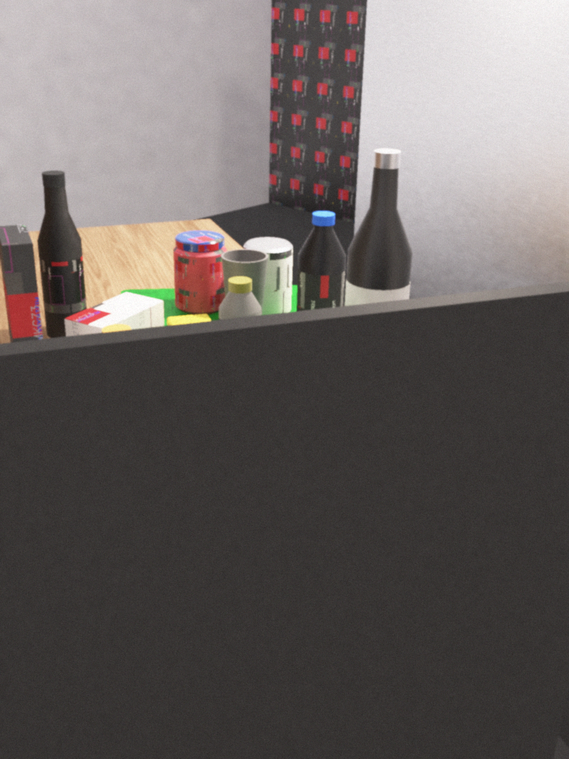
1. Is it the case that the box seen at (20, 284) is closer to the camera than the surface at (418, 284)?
yes
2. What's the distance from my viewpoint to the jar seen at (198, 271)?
1.29 m
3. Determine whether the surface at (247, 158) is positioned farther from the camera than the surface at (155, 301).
yes
